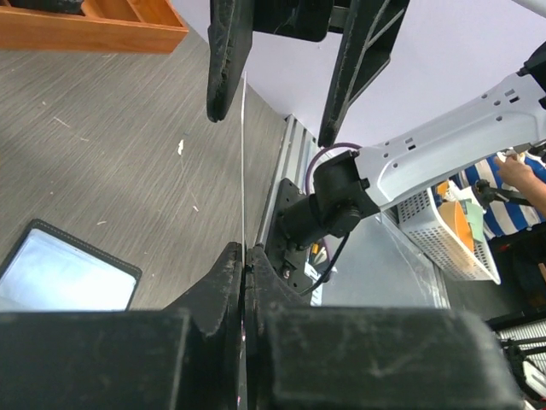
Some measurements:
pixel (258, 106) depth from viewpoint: 69 cm
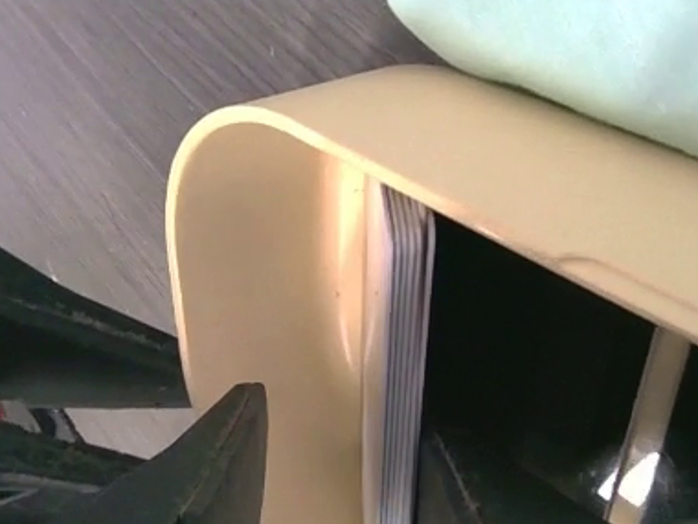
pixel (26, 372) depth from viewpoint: 18 cm
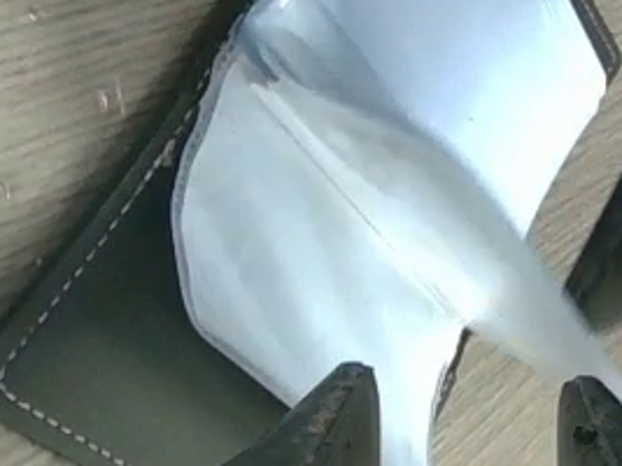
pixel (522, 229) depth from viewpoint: 25 cm
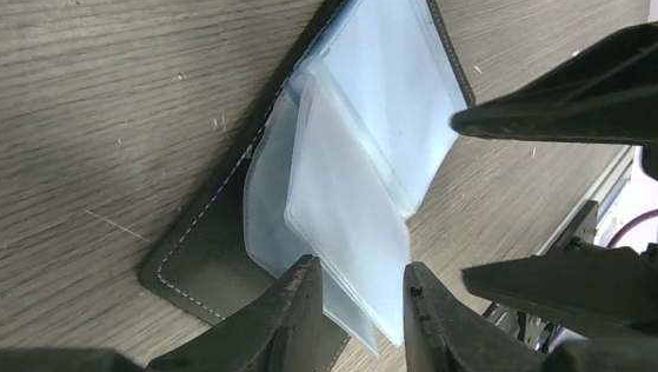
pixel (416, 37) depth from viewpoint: 21 cm
